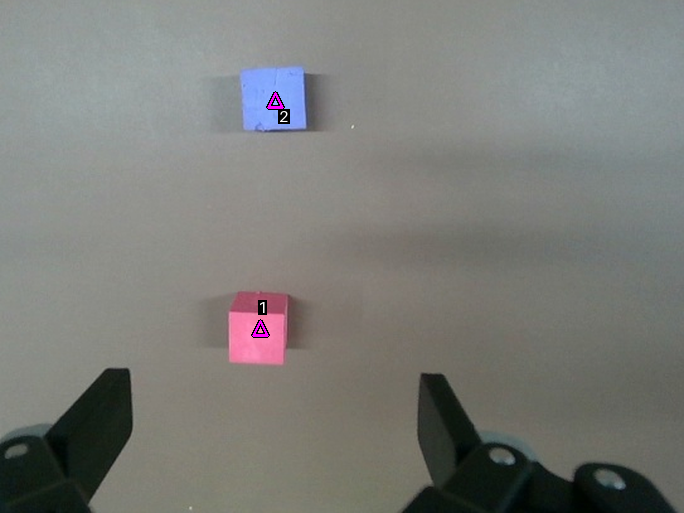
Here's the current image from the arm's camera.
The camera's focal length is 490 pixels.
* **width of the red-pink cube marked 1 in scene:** 0.063 m.
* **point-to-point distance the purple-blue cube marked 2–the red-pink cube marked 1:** 0.238 m.
